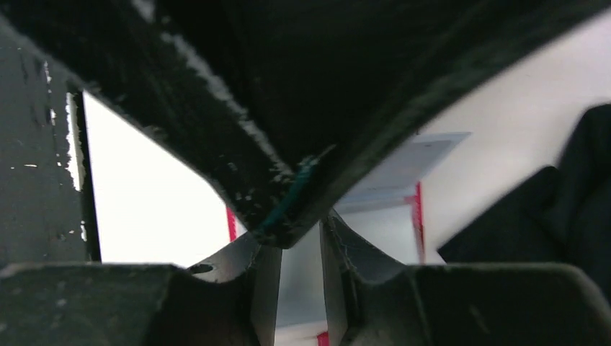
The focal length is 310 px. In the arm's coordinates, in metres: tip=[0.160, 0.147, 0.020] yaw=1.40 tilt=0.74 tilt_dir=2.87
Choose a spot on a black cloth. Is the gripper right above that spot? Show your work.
Black cloth: pixel (546, 225)
Spot straight below the gripper: (298, 201)
Error right in the picture ≈ 0.131 m
Error up in the picture ≈ -0.012 m
Picture right, in the arm's axes = (cos(yaw), sin(yaw)) = (cos(1.40), sin(1.40)) = (0.170, 0.985)
Picture up, in the arm's axes = (-sin(yaw), cos(yaw)) = (-0.985, 0.170)
Move = error right * picture right + error up * picture up = 0.131 * (0.170, 0.985) + (-0.012) * (-0.985, 0.170) = (0.034, 0.127) m
Target = tip + move = (0.160, 0.147) + (0.034, 0.127) = (0.194, 0.274) m
Distance to move = sqrt(0.034^2 + 0.127^2) = 0.131 m
Lined up (within 0.02 m)? 0.131 >= 0.02, so no
